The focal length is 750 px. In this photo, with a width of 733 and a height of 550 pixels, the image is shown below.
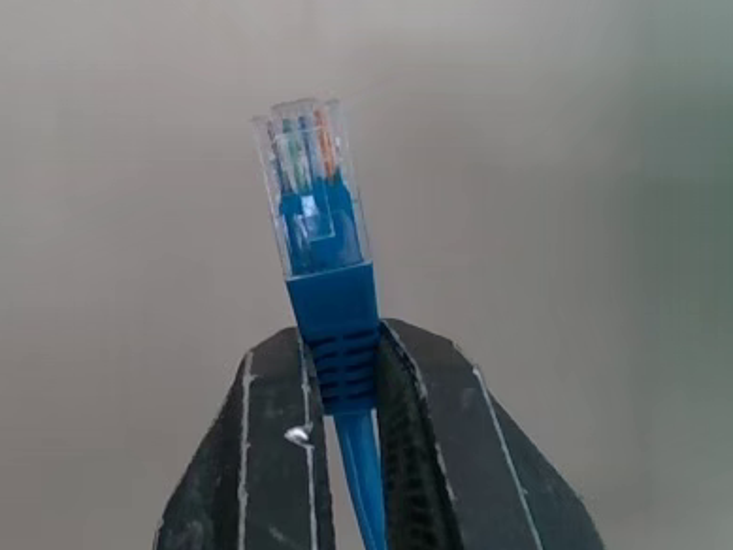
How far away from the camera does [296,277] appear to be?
3.52 inches

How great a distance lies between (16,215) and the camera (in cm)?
11.6

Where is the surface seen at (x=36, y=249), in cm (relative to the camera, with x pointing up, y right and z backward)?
(0.4, -5.3, -11.5)

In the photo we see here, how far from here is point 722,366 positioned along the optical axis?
13.6 cm

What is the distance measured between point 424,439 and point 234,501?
0.064 feet

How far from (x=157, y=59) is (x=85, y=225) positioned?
0.105 feet

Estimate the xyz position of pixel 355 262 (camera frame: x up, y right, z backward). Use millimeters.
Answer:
(1, -2, -90)

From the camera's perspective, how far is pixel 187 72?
0.410ft

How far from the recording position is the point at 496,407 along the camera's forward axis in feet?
0.25

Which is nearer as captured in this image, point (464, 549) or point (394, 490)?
point (464, 549)

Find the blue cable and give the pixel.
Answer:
(330, 309)

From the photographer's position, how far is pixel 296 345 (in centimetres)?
8.7

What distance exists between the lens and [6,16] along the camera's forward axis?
12.1 centimetres

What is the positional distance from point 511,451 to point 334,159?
4.4 centimetres

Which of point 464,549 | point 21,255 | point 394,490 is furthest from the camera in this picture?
point 21,255

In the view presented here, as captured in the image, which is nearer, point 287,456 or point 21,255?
point 287,456

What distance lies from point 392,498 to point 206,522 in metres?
0.03

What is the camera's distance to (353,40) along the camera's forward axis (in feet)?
0.43
